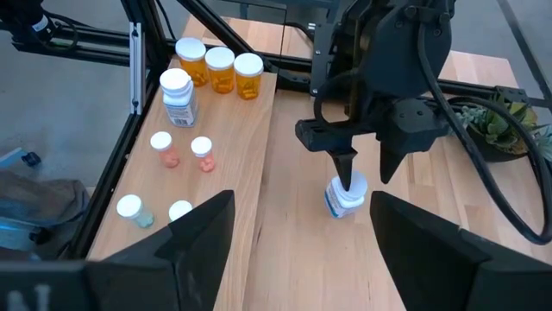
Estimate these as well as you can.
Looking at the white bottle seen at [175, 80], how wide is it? ~4.3cm.
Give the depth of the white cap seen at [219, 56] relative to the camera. ~43.1cm.
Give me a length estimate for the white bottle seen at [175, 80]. ~9.1cm.
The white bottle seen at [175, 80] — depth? ~37.5cm.
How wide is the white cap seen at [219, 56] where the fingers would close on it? ~4.4cm.
